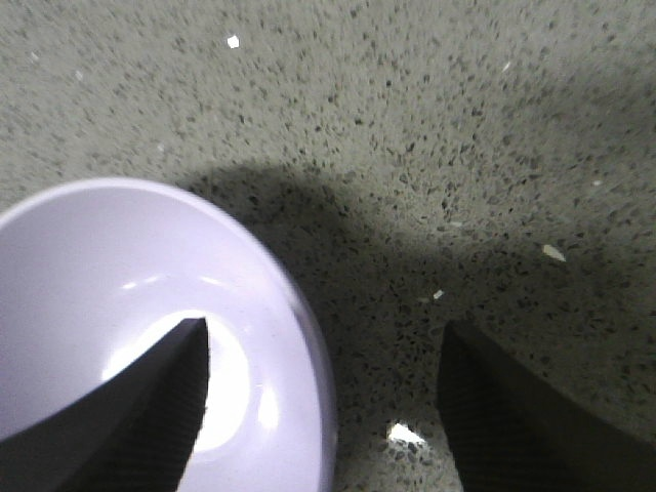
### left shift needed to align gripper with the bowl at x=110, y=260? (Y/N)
Y

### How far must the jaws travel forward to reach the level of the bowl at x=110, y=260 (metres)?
0.06 m

